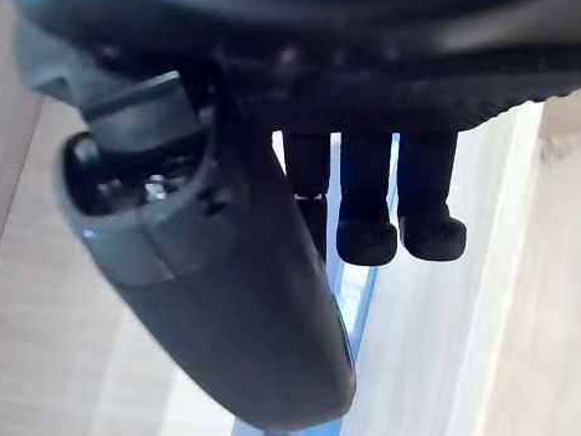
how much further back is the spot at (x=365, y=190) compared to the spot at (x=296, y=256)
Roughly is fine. 0.07 m
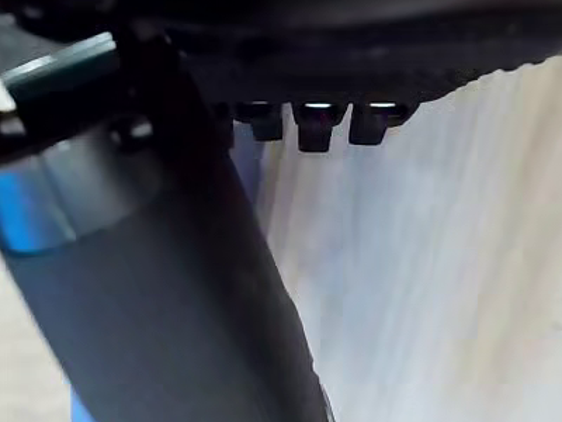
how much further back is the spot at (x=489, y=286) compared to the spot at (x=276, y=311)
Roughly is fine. 0.09 m
